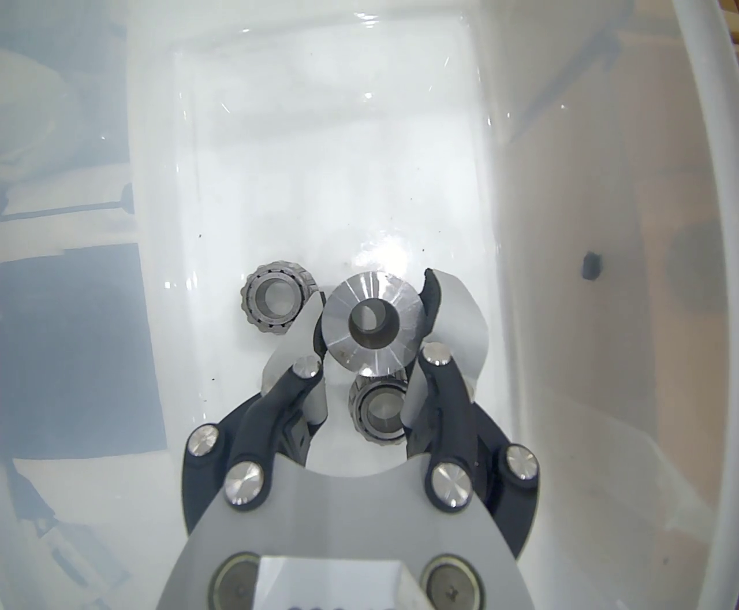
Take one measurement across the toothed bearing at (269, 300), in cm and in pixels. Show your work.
Real size ≈ 3.7 cm
Edge pixels: (252, 323), (297, 264)
Apparent size = √((297 − 252)² + (323 − 264)²) = 74 px
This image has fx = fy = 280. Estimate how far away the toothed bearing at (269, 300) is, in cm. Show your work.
Distance = focal length × real size / apparent size = 280 × 3.7 / 74 = 14.0 cm
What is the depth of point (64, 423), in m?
0.157
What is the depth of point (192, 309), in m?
0.150
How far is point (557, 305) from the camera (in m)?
0.118
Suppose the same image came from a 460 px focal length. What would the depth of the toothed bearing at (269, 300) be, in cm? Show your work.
Distance = focal length × real size / apparent size = 460 × 3.7 / 74 = 23.0 cm
